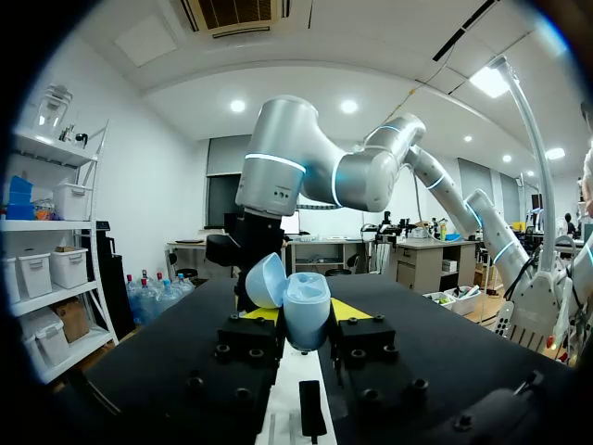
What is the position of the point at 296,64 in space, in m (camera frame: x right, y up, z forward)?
(-0.083, 1.535, 1.380)

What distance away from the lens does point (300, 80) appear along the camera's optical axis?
1.626 metres

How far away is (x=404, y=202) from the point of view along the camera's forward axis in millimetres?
2915

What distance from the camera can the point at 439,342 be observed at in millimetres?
233

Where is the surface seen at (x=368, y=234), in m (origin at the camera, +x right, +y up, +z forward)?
(0.879, -0.108, 2.647)

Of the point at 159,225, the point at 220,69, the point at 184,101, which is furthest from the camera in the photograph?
the point at 159,225

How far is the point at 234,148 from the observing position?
9.839 ft

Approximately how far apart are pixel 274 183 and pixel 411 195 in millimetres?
3257

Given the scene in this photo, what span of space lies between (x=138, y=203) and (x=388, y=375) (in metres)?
2.544

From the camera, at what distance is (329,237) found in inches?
113.67

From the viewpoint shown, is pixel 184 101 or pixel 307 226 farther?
pixel 307 226

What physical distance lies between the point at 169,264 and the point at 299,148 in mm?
2774

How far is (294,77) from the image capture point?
5.174 ft

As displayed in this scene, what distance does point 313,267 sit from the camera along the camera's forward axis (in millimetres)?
2696

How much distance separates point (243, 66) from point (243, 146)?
5.679 ft

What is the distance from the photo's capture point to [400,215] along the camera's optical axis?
2914mm

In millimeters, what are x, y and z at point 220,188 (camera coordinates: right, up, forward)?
(-1434, 639, 3051)

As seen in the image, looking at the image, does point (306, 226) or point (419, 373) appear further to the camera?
point (306, 226)

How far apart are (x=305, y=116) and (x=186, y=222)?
318.4 centimetres

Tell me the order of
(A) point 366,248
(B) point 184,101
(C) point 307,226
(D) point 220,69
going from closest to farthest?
(D) point 220,69, (B) point 184,101, (A) point 366,248, (C) point 307,226

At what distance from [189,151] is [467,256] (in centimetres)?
429.1

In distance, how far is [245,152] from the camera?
9.871ft

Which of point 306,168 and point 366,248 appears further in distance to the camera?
point 366,248
